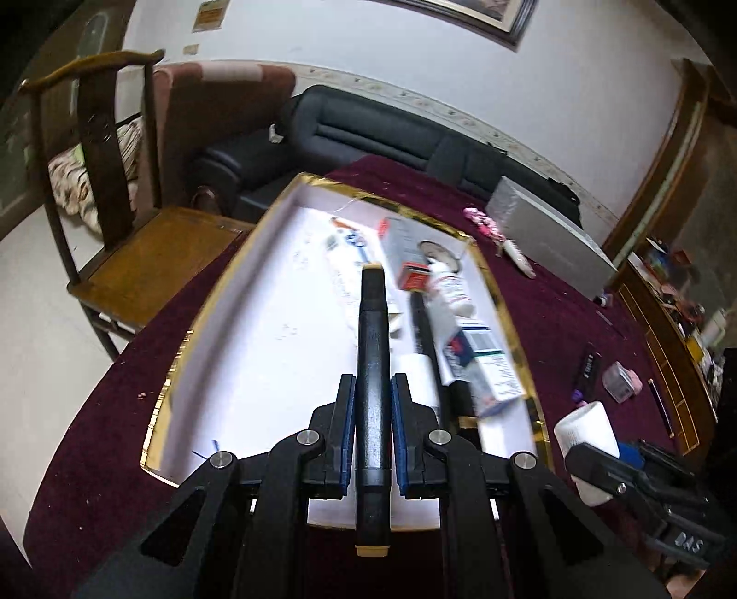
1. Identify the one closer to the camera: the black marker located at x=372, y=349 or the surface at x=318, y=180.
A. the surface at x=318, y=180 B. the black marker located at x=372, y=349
B. the black marker located at x=372, y=349
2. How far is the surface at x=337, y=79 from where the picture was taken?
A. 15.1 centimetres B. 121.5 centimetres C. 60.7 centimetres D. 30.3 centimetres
B. 121.5 centimetres
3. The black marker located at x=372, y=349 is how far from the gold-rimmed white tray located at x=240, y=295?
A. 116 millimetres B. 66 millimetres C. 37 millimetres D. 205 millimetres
A. 116 millimetres
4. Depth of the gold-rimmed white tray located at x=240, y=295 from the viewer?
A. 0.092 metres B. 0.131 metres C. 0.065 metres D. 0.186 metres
D. 0.186 metres
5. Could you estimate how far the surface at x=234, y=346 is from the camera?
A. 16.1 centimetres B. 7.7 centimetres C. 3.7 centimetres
A. 16.1 centimetres
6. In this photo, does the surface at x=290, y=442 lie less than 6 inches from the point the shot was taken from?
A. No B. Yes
B. Yes
